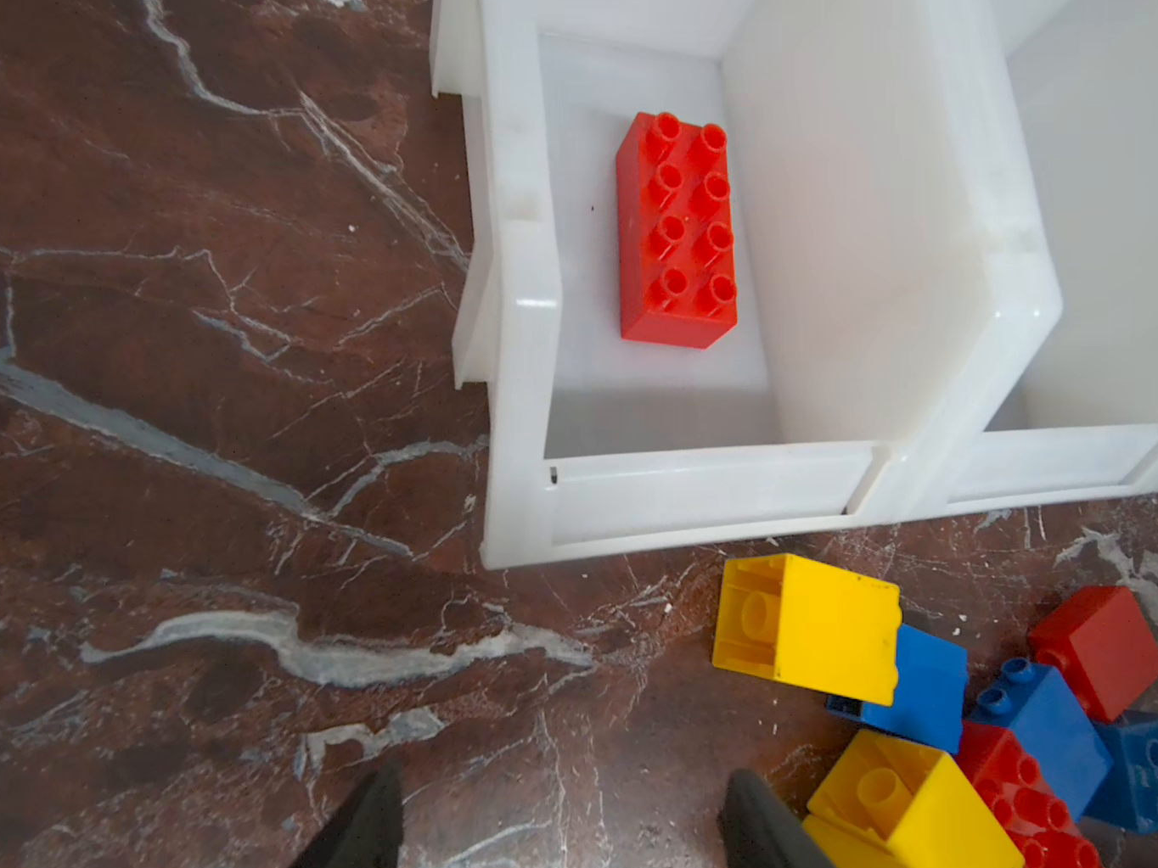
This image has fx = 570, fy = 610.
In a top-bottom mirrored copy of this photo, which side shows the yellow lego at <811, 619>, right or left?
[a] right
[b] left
[a]
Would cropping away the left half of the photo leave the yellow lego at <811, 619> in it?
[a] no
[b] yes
[b]
